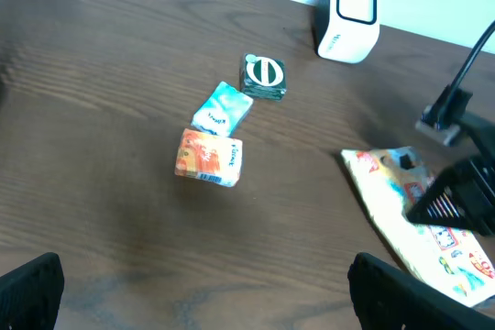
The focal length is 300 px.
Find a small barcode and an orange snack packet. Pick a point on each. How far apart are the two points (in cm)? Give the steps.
Small barcode: at (214, 179), depth: about 34.7 cm
Orange snack packet: at (208, 161), depth: about 34.3 cm
Offset across the image: about 2.2 cm
Depth offset = 34.7 - 34.3 = 0.4 cm
Total distance = sqrt(offset across the image^2 + depth offset^2) = sqrt(2.2^2 + 0.4^2) = 2.2 cm
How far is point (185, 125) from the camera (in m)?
0.393
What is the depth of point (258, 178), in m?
0.378
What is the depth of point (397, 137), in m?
0.457
